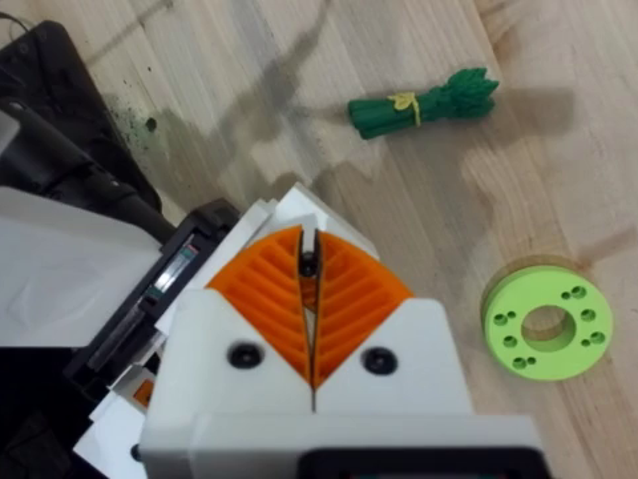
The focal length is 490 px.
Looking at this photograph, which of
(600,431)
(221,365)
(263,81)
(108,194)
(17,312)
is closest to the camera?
(221,365)

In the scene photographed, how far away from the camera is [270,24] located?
361mm

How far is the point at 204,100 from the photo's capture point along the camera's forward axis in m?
0.383

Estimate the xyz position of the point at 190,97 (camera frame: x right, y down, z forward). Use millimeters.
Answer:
(-103, -113, 383)

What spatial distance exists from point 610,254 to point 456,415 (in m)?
0.329

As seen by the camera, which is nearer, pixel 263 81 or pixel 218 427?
pixel 218 427

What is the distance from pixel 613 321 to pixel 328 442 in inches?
14.38

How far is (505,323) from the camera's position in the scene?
37.6cm

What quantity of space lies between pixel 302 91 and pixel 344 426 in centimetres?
31.2

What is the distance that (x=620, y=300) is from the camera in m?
0.377

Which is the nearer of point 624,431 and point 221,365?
point 221,365

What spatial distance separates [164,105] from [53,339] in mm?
244

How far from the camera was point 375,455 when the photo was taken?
3.59 inches

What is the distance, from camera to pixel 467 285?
390 mm

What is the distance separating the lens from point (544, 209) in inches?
14.50

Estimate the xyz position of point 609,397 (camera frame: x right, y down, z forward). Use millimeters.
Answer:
(232, 126, 398)

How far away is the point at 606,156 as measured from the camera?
0.353 metres

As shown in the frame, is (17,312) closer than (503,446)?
No

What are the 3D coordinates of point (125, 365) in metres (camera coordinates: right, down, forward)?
(-0.093, 0.060, 0.231)

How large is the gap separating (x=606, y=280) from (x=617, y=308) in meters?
0.025

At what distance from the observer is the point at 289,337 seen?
129mm

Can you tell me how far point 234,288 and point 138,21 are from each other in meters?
0.318

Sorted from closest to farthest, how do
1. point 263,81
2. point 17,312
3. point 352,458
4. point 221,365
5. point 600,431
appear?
point 352,458, point 221,365, point 17,312, point 263,81, point 600,431
